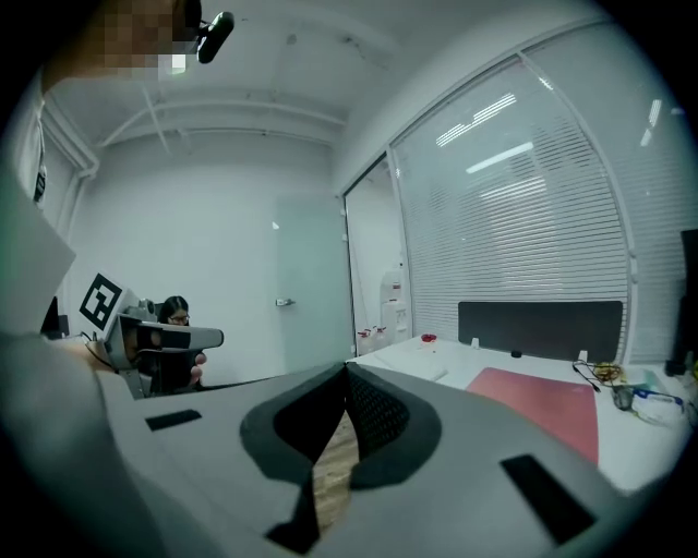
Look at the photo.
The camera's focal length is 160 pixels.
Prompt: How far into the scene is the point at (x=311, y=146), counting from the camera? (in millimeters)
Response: 2012 mm

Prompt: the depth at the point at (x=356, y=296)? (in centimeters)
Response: 208.7 cm

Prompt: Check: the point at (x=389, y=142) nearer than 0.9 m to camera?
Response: no

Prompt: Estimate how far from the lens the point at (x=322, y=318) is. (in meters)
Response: 1.865 m

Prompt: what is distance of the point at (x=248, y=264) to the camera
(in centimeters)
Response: 165.7 cm

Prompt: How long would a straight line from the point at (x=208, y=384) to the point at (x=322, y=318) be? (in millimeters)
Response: 1594 mm

